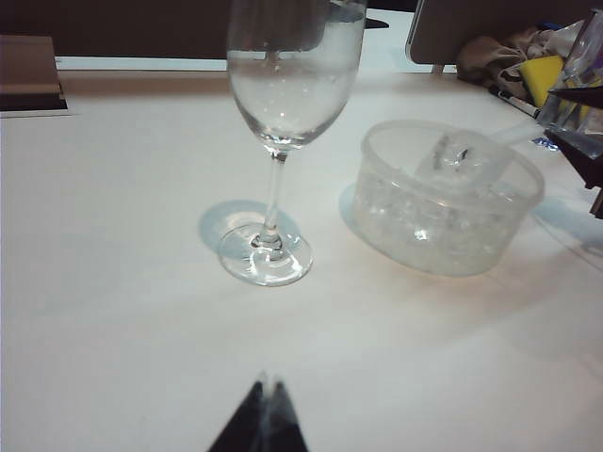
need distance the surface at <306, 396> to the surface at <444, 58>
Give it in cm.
approximately 82.0 cm
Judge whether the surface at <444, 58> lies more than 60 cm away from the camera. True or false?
true
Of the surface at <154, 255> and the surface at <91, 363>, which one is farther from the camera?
the surface at <154, 255>
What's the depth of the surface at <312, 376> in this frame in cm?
approximately 25.3 cm
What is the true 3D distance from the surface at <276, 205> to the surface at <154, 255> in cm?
approximately 9.7 cm
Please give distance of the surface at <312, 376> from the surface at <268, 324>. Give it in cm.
approximately 4.6 cm
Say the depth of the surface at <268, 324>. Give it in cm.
approximately 28.0 cm
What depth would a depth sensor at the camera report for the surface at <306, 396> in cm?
approximately 24.2 cm
